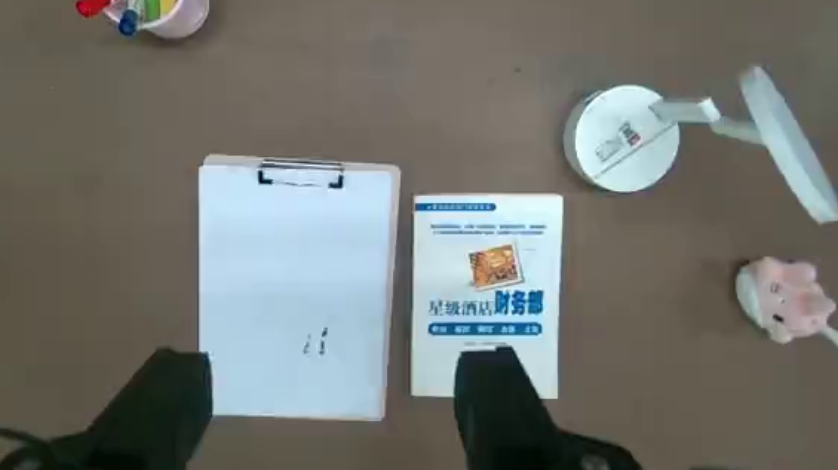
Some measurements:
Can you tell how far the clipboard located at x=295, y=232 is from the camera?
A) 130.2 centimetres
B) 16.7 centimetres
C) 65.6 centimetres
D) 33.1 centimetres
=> C
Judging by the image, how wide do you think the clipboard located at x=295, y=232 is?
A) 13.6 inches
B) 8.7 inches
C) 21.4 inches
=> B
